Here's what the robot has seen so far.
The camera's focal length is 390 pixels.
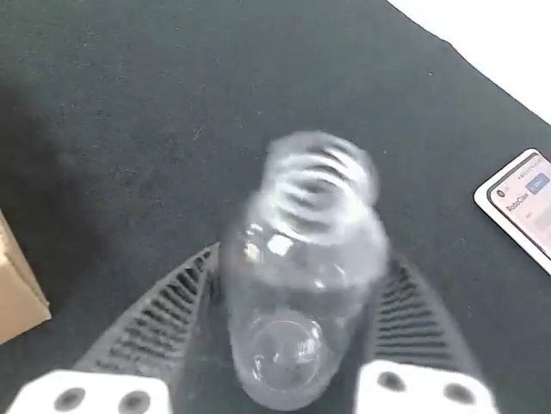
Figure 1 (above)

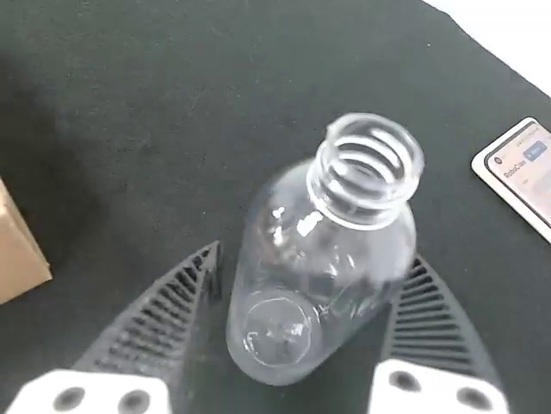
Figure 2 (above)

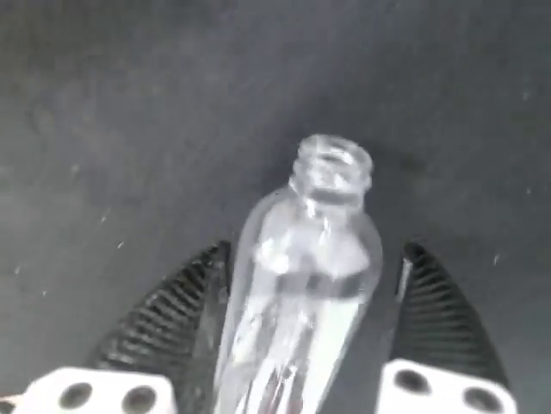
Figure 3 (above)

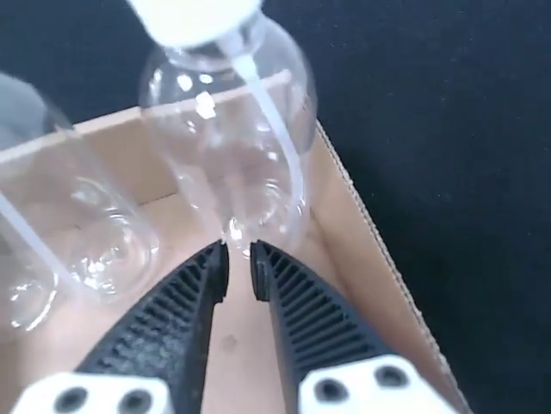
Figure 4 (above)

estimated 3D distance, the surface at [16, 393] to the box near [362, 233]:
14 cm
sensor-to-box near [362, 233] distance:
12 cm
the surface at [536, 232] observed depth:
16 cm
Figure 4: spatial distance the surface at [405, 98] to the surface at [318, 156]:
8 cm
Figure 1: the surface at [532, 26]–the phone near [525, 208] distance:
17 cm
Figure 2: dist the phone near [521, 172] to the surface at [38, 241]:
26 cm
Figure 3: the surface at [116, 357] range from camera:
8 cm
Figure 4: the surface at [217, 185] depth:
16 cm
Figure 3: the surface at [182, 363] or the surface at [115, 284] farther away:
The surface at [115, 284]
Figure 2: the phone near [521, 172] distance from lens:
24 cm
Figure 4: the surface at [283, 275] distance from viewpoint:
11 cm
